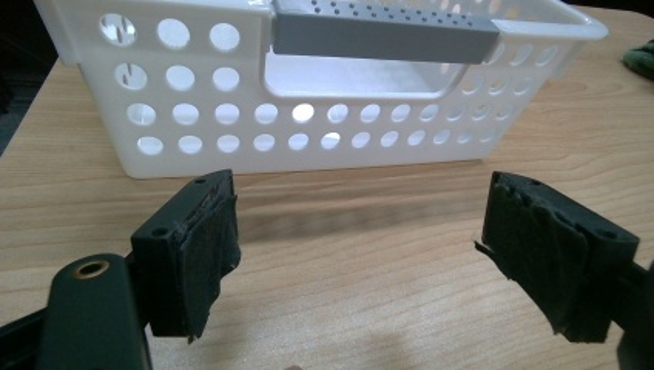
camera depth of the grey handle located at (381, 34) (cm)	10.9
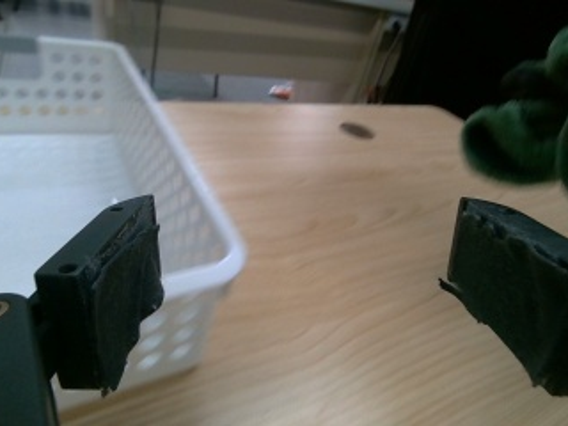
camera depth of the spot at pixel (224, 29) (cm)	141.1
